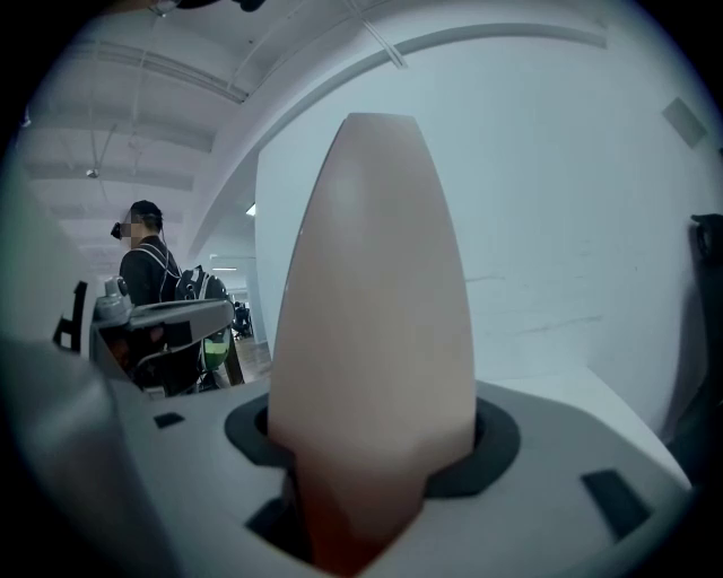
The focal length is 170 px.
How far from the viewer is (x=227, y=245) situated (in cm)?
367.7

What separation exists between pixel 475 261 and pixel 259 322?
527.3 cm

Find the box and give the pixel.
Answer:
(373, 326)

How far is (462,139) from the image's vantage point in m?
0.376

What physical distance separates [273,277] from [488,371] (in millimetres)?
969

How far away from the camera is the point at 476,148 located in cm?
36.3

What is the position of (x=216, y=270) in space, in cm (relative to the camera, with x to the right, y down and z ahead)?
(-408.3, -46.4, 383.6)

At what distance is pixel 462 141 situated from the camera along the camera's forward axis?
0.378m

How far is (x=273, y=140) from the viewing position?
0.835 meters

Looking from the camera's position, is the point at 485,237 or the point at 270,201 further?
the point at 270,201

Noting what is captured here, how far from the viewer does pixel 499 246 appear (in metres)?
0.367

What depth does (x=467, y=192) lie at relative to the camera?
395 mm

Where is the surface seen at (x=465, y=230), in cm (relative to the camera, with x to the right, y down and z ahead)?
(27.2, -15.1, 40.7)

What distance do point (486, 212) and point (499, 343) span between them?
352 millimetres

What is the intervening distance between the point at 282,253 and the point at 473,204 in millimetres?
794

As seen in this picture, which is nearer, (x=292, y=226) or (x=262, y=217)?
(x=292, y=226)

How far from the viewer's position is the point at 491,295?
1.263ft

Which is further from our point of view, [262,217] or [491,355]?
[262,217]
